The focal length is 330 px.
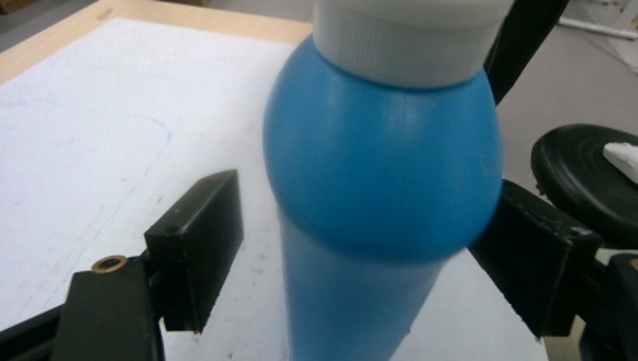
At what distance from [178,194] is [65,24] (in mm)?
413

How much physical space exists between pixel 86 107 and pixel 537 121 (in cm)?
176.5

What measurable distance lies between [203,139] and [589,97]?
83.26 inches

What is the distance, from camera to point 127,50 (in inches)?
15.74

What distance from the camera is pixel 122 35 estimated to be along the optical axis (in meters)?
0.425

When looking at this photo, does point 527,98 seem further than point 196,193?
Yes

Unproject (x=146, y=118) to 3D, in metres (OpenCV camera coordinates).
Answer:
(-0.167, -0.061, 0.314)

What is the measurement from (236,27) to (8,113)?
293 mm

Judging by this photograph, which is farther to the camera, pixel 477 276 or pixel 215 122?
pixel 215 122

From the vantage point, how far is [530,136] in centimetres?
145.4

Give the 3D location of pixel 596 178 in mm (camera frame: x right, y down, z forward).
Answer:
(492, -5, 575)

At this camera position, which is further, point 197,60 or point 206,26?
point 206,26

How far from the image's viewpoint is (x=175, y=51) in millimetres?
403

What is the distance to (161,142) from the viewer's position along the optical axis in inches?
11.49

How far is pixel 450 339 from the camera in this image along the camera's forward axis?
0.195m

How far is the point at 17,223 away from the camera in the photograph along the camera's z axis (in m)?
0.227

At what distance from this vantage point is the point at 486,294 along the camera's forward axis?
0.215 meters
